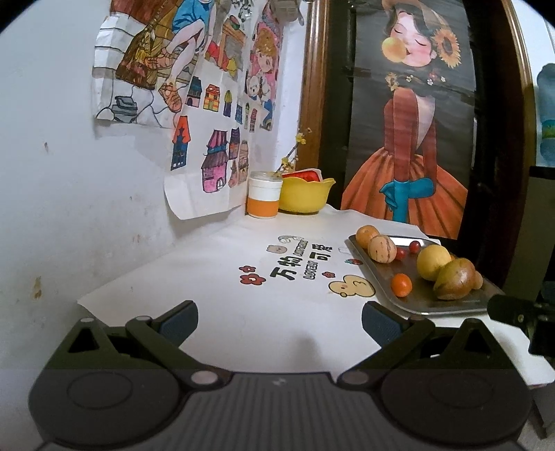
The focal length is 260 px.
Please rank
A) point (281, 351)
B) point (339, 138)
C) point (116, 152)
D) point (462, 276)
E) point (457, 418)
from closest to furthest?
1. point (457, 418)
2. point (281, 351)
3. point (116, 152)
4. point (462, 276)
5. point (339, 138)

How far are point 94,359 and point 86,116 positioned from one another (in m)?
0.23

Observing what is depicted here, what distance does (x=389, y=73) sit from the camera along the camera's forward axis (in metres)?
0.87

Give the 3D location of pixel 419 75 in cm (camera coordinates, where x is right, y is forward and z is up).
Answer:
(61.9, 84.4, 73.6)

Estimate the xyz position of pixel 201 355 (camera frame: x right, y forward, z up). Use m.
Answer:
(-0.059, 0.174, -0.086)

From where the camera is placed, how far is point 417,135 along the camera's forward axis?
0.93 metres

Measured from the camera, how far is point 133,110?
9.14 inches

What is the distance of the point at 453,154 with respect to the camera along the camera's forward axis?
91.6 cm

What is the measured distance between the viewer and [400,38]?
31.60 inches

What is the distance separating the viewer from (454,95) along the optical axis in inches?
32.81

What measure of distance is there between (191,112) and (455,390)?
41.4 centimetres

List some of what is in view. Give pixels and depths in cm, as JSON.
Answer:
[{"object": "tray", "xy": [385, 286], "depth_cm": 29.7}]

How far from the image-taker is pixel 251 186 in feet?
2.01

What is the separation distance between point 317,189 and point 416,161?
604 millimetres

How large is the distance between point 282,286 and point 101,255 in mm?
212

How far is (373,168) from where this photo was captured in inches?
39.80

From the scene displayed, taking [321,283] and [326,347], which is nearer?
[326,347]

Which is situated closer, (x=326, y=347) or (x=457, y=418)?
(x=457, y=418)
